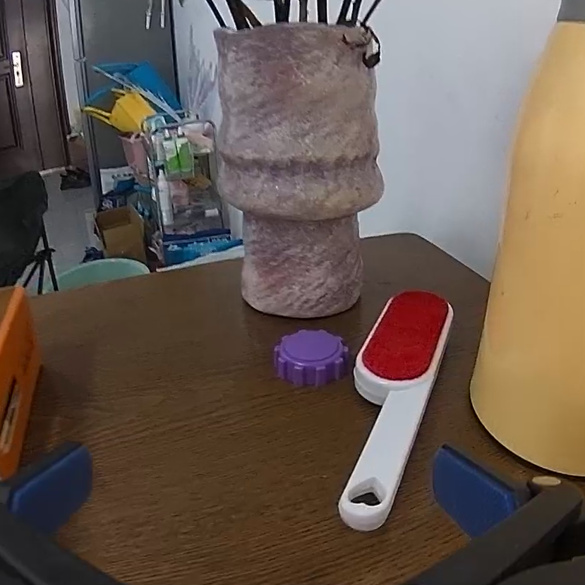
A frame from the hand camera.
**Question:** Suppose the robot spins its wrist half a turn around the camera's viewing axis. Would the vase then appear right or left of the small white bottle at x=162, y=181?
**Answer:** left

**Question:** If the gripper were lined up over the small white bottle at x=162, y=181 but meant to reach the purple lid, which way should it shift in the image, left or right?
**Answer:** right

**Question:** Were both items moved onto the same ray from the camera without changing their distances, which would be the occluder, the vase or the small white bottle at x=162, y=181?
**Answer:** the vase

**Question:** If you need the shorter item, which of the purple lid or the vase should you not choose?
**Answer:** the vase

